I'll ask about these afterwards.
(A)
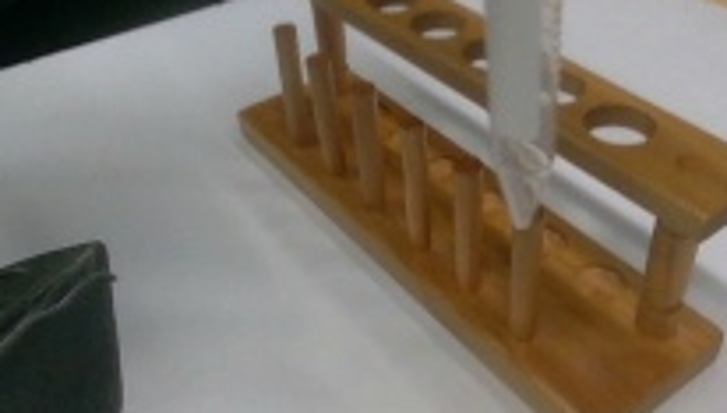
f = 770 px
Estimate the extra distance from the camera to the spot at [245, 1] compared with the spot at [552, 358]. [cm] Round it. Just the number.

28

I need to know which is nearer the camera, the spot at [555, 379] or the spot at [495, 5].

spot at [495, 5]

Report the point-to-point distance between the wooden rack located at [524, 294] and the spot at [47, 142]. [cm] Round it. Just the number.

28

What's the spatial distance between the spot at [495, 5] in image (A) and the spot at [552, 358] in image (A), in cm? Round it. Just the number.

14

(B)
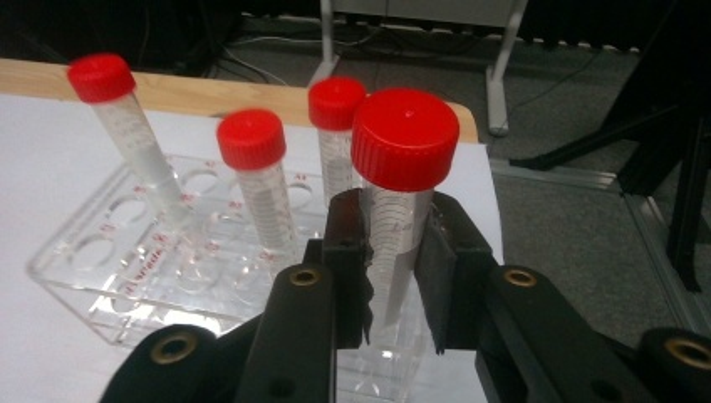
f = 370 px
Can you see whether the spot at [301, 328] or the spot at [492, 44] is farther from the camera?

spot at [492, 44]

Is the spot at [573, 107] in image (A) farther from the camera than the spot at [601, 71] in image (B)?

no

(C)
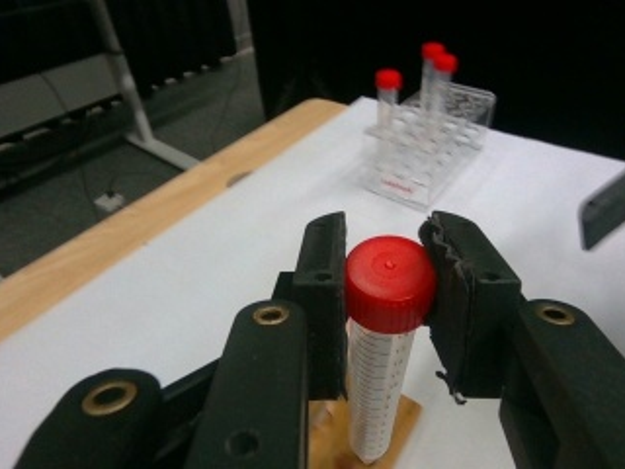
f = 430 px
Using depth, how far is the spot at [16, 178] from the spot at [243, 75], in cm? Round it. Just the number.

124

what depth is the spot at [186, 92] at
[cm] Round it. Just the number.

231

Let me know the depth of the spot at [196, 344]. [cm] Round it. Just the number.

33

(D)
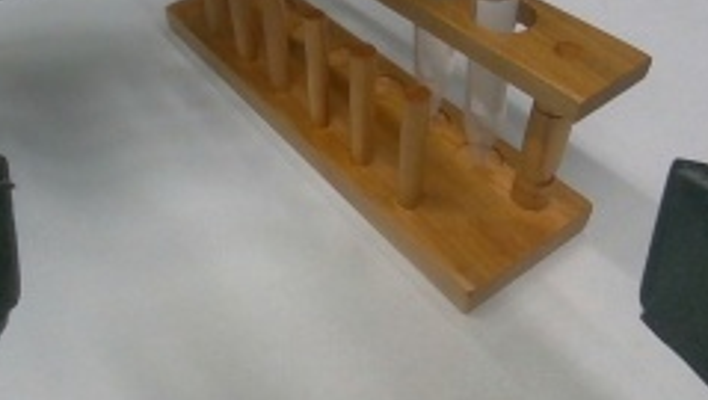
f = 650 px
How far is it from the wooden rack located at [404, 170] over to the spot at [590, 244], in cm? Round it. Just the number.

8

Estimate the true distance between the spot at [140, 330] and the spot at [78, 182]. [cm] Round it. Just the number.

9

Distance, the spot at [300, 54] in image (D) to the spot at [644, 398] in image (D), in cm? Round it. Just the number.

21

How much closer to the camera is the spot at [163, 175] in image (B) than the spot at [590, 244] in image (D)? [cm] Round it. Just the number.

10

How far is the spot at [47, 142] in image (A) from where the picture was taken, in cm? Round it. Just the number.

41

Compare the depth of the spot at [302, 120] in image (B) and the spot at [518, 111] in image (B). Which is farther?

spot at [518, 111] in image (B)

